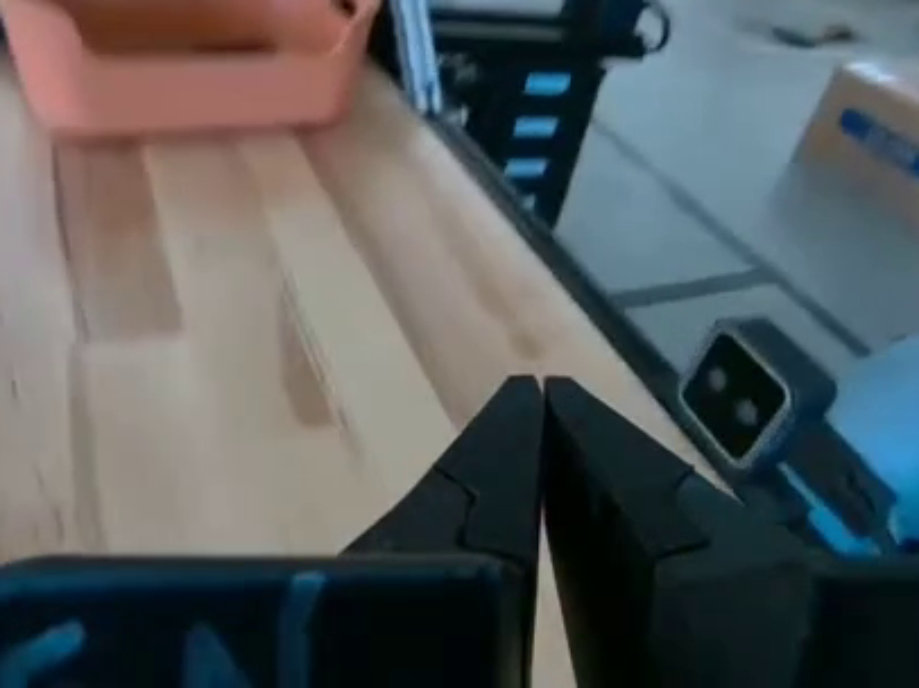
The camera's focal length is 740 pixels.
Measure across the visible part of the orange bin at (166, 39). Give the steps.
Physical span ≈ 18.7 cm
Edge pixels: (5, 29), (370, 29)
Span in pixels = 370 − 5 = 365 px
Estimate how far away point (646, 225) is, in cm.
218.5
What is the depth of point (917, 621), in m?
0.037
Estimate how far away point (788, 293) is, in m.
2.034
